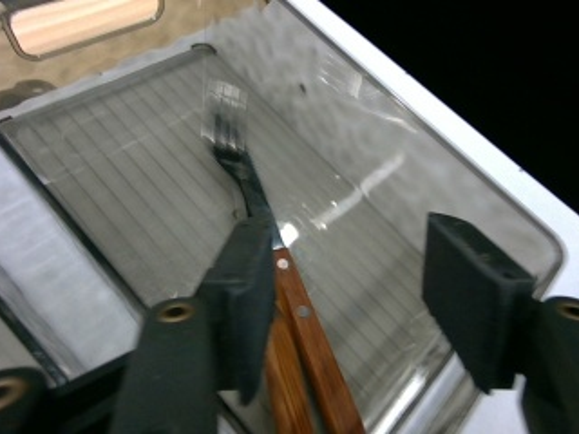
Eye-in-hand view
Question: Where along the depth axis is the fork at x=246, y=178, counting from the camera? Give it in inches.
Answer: about 9.4 inches

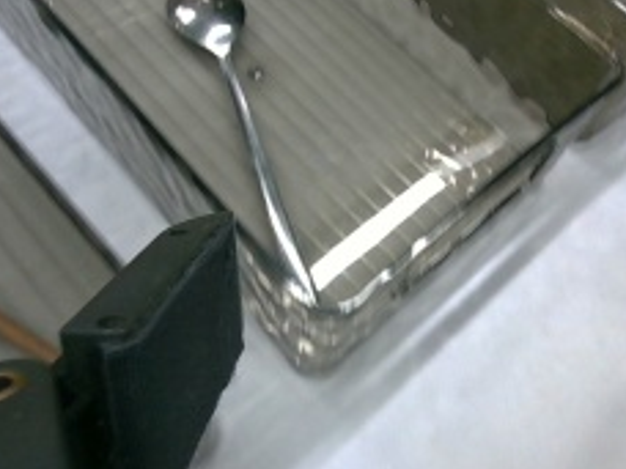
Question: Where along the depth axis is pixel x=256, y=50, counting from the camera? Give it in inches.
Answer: about 11.8 inches

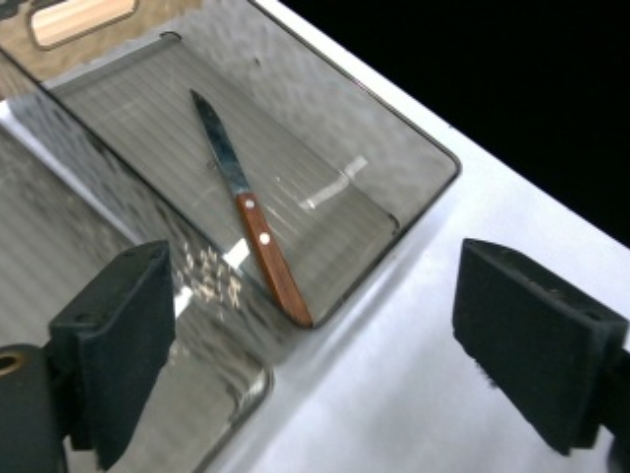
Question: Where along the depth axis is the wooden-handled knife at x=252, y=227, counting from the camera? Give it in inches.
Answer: about 11.0 inches

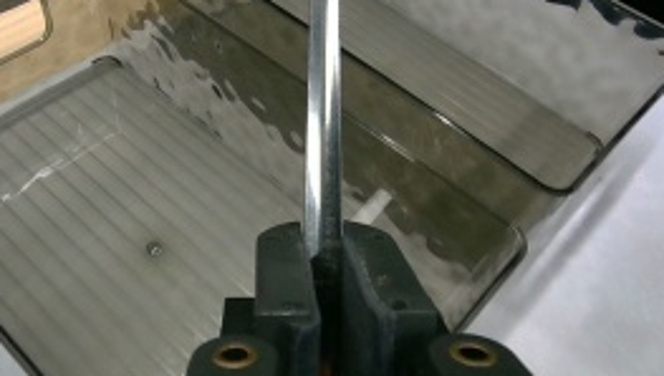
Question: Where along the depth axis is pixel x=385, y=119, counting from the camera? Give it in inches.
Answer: about 10.0 inches

